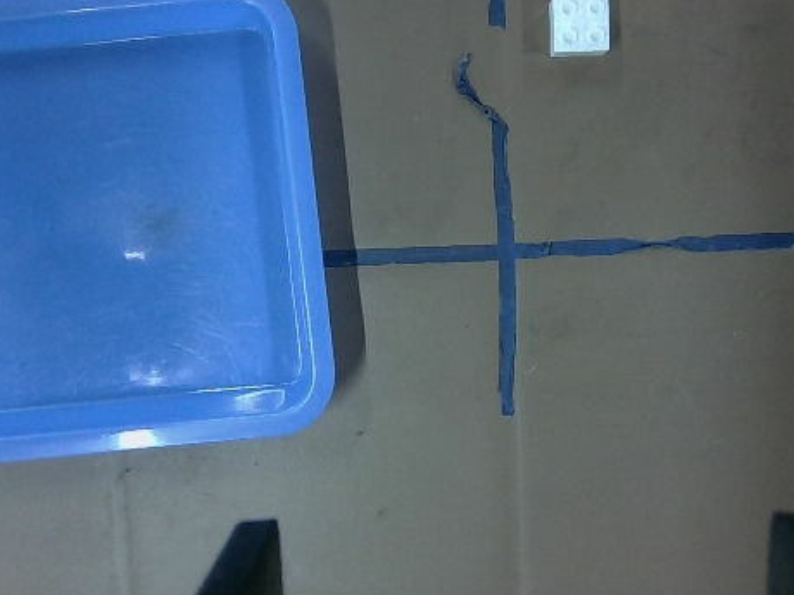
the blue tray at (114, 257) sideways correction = left by 0.223 meters
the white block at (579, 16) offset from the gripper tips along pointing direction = 0.314 meters
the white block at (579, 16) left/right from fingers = right by 0.054 meters
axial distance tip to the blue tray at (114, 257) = 0.329 meters
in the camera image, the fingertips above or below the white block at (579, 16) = below
